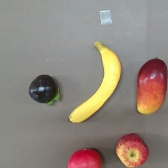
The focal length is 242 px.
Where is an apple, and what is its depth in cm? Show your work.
Position in the image: (131, 150)
Opposite edges: (122, 136), (141, 165)
Size in pixels = sqrt((141 - 122)^2 + (165 - 136)^2) = 35 px
True size: about 7.3 cm
Distance = focal length * true size / size in pixels = 242 * 7.3 / 35 = 50.5 cm
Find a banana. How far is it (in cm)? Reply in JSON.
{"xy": [100, 92], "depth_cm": 52.3}
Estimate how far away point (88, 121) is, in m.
0.567
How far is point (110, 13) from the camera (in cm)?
52.9
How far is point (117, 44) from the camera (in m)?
0.538
